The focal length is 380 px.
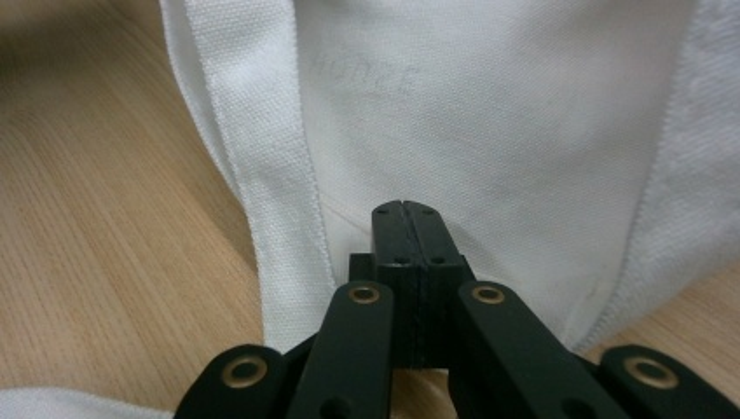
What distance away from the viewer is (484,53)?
11.6cm

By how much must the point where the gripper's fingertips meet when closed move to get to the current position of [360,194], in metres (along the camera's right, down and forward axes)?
(-0.012, -0.012, 0.018)

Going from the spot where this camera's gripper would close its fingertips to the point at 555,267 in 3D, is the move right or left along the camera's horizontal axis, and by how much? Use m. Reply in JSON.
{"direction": "right", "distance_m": 0.038}

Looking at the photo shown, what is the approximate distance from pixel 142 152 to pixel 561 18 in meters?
0.149

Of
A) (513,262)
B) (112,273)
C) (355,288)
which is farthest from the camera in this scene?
(112,273)

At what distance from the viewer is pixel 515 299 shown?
6.6 cm

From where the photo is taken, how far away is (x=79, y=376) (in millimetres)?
101

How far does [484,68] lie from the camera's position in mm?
116

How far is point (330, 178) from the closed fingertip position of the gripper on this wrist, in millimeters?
36

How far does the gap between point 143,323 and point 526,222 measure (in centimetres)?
11.7

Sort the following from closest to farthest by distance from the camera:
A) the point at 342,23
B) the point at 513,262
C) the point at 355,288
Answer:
the point at 355,288, the point at 513,262, the point at 342,23

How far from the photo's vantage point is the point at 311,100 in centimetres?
14.8

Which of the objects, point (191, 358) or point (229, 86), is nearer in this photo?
point (229, 86)

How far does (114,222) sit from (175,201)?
0.80 inches

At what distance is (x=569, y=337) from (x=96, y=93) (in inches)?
7.76

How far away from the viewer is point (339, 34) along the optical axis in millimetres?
145

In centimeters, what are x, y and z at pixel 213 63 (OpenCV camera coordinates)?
(-3.1, -2.9, 7.6)

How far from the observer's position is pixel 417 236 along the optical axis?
3.34 inches

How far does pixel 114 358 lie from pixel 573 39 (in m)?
0.154

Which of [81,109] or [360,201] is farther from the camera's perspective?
[81,109]

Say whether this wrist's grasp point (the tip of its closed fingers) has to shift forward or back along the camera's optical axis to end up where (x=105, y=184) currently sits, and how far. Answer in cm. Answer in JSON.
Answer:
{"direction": "forward", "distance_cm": 2.4}

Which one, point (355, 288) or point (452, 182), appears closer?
point (355, 288)

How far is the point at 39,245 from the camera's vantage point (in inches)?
4.90

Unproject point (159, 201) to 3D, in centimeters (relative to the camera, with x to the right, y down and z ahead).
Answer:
(-7.3, -0.3, 13.2)

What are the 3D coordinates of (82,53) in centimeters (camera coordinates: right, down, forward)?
(-13.6, -7.4, 17.9)

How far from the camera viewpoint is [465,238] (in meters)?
0.106

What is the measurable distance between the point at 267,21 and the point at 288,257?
4.9 cm
